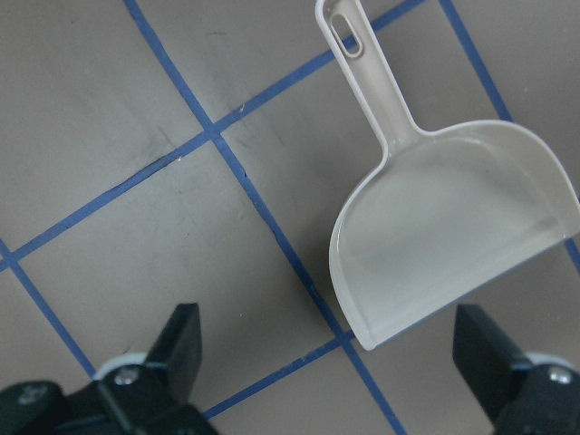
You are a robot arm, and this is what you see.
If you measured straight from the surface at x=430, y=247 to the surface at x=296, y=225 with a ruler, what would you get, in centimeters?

13.3 cm

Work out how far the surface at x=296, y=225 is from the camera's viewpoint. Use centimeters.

40.5 cm

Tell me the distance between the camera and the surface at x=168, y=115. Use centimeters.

39.0 cm

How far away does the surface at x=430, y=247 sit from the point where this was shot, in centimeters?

41.1 cm

